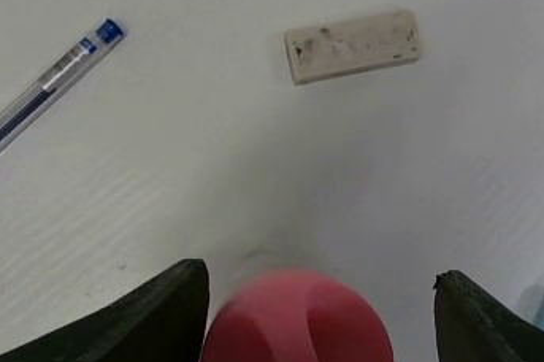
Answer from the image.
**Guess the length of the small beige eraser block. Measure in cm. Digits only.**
5.4

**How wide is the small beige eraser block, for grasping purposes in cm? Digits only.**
2.1

